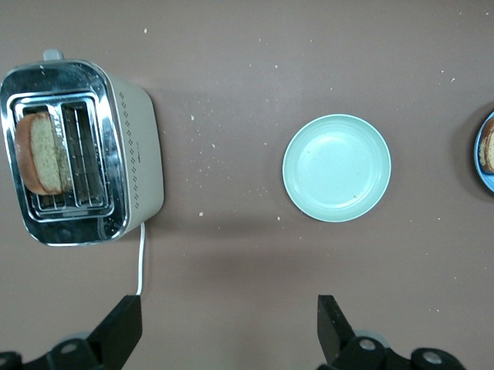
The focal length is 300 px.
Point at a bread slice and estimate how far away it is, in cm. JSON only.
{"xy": [42, 159], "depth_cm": 36.1}
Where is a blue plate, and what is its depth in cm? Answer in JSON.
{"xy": [336, 162], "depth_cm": 56.1}
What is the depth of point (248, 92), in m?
0.55
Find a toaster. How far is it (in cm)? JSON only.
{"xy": [105, 130], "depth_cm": 38.7}
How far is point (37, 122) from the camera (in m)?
0.36
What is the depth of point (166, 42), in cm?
54.3
